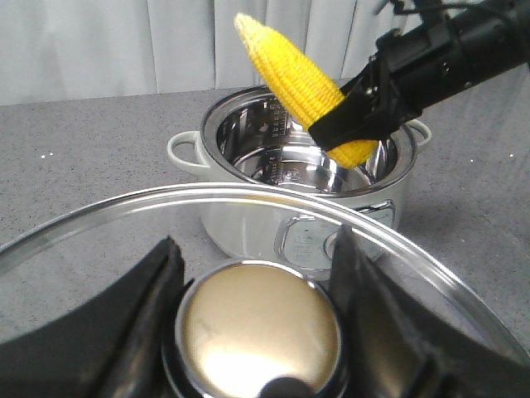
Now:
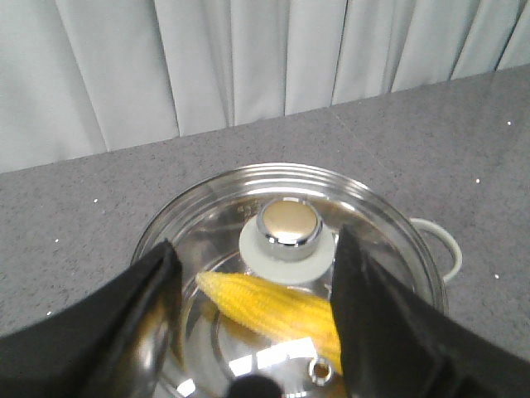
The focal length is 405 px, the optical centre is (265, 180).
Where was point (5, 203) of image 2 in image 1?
[78, 118]
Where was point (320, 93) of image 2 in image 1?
[332, 66]
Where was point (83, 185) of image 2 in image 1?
[139, 112]
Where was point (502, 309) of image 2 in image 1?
[465, 206]
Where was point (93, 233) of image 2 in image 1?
[149, 140]
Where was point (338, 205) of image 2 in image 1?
hidden
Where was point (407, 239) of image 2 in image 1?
hidden
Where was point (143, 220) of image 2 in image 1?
hidden
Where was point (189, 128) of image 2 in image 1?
[223, 82]
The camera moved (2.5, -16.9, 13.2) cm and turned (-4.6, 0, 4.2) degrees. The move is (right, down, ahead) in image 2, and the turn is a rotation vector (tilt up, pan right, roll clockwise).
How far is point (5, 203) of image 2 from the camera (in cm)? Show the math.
In image 1: (78, 118)
Lens distortion: small
Without the rotation = (78, 118) rotated by (4.6, 0, -4.2) degrees = (70, 98)
Disparity in y = 98 - 203 = -105 px
Pixels from centre = 98 - 180 = -82 px
Depth = (focal length × move down - pixels from centre × move ahead) / disparity = (405 × (-16.9) - (-82) × 13.2) / (-105) = (-6844.5 - (-1082.4)) / (-105) = -5762.1 / (-105) = 54.9 cm
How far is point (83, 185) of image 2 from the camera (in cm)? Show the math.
In image 1: (139, 112)
Lens distortion: small
Without the rotation = (139, 112) rotated by (4.6, 0, -4.2) degrees = (131, 88)
Disparity in y = 88 - 185 = -97 px
Pixels from centre = 88 - 180 = -92 px
Depth = (focal length × move down - pixels from centre × move ahead) / disparity = (405 × (-16.9) - (-92) × 13.2) / (-97) = (-6844.5 - (-1214.4)) / (-97) = -5630.1 / (-97) = 58.0 cm
